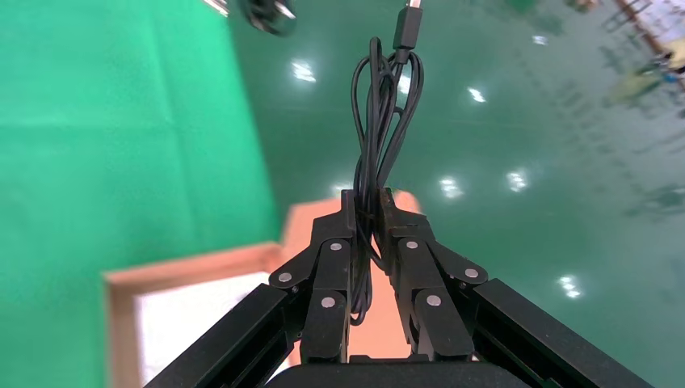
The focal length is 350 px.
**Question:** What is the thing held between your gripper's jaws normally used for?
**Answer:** Charging devices or transferring data

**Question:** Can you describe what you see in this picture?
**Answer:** A black gripper holds a bundled black cable above a shiny green floor, with a bright green surface on the left and an open cardboard box below.

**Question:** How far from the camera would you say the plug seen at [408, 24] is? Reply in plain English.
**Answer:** In camera coordinates, the plug seen at [408, 24] has a depth of 14.4 centimeters.

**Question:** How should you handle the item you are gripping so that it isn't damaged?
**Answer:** Hold the bundled cable gently and avoid pulling or bending it sharply near the connector.

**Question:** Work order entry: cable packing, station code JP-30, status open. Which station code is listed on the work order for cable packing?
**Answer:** The station code listed is JP-30.

